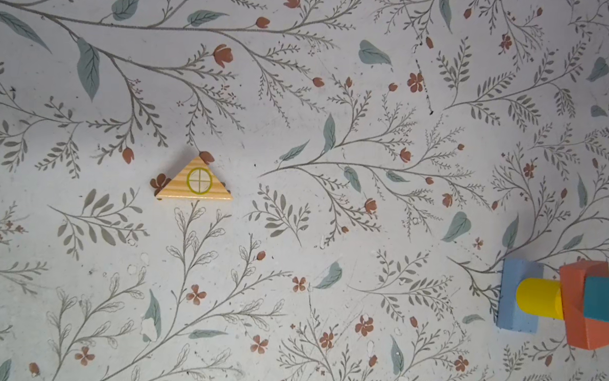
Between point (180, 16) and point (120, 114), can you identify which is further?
point (180, 16)

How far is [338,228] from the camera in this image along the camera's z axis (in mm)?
298

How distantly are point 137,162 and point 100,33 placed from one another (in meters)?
0.088

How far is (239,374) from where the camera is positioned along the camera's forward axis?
0.248 meters

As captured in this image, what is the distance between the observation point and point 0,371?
0.177 m

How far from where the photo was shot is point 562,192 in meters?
0.410

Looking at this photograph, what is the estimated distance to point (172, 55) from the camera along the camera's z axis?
0.826ft

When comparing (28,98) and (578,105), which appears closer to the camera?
(28,98)

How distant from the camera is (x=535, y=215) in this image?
0.393m

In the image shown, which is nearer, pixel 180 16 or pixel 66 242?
pixel 66 242

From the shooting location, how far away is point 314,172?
0.963ft

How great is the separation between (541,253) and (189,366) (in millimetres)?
350

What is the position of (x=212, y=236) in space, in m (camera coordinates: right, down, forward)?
(-0.071, 0.033, 0.250)

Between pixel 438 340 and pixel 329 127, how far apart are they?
20.2 cm

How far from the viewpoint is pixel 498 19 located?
39.2 cm

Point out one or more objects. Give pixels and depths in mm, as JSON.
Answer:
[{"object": "tan triangle block", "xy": [193, 182], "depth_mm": 235}, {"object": "tower", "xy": [607, 302], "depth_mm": 300}]

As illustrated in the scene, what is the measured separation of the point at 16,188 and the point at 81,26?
0.115 meters

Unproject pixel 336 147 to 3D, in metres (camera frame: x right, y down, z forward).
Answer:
(0.022, -0.032, 0.304)
